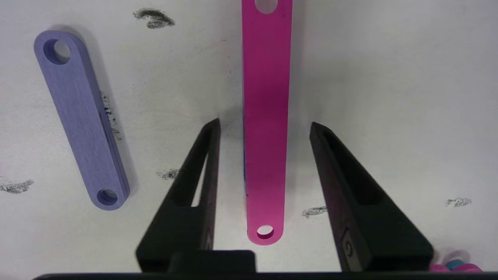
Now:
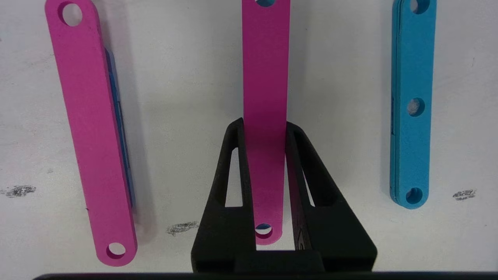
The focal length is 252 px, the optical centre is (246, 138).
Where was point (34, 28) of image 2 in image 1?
[205, 10]
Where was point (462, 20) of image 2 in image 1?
out of view
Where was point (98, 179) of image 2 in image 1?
[261, 168]
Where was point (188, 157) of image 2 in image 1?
hidden
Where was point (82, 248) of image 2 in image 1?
[222, 226]
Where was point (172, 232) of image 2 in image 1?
[306, 215]
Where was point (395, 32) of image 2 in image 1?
out of view
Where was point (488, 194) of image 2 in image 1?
out of view
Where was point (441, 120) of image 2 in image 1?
out of view
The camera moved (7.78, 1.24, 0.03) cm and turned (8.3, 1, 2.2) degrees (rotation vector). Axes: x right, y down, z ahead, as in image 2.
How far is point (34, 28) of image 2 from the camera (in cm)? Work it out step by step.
Match in image 1: (205, 10)
Lens distortion: small
Without the rotation = (205, 10) rotated by (-8.3, -1, -2.2) degrees = (199, 54)
Disparity in x = 199 - 34 = 165 px
Pixels from centre = 199 - 246 = -47 px
Depth = (focal length · move right - pixels from centre · move ahead) / disparity = (252 · 7.78 - (-47) · 0.03) / 165 = (1960.56 - (-1.41)) / 165 = 1961.97 / 165 = 11.9 cm
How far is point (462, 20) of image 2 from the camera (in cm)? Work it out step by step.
Match in image 1: out of view, so can't triangulate
Depth by eye ≈ 13.4 cm
